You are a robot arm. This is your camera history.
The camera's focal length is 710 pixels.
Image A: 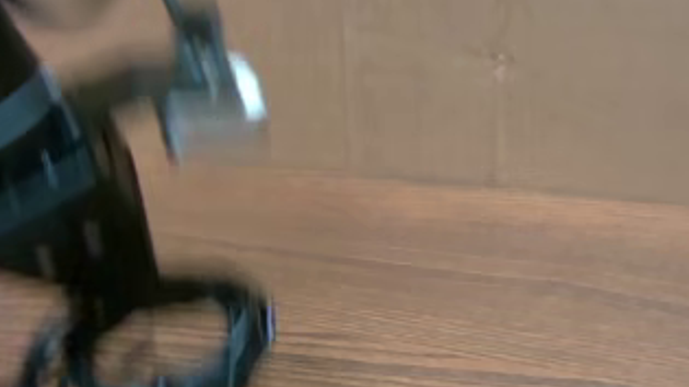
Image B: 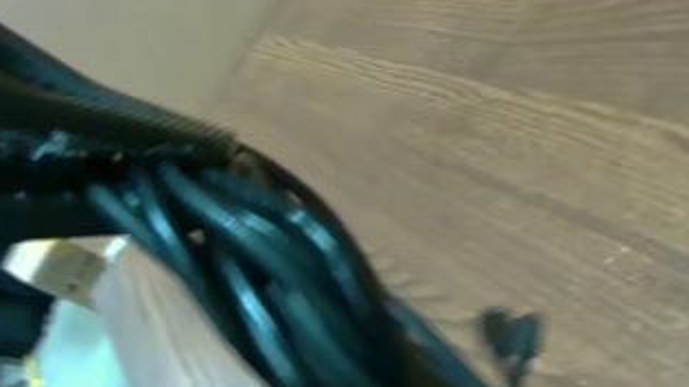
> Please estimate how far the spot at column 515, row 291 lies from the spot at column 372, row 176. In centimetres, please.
21.3 centimeters
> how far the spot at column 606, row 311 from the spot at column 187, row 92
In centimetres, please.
72.6 centimeters
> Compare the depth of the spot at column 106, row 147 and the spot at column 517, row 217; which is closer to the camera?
the spot at column 106, row 147
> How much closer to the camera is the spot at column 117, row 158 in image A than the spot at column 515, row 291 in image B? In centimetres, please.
14.3 centimeters
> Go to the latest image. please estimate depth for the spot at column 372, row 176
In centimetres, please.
62.1 centimeters
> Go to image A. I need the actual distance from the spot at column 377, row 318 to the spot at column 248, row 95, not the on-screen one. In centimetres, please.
21.7 centimeters
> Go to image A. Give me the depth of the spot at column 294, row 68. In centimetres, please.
69.6 centimeters
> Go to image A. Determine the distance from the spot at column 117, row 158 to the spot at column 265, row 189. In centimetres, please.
39.1 centimeters
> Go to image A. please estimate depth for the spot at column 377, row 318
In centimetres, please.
46.6 centimeters
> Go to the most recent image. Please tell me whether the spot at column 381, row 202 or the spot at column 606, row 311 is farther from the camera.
the spot at column 381, row 202
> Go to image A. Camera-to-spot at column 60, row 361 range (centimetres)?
31.4 centimeters
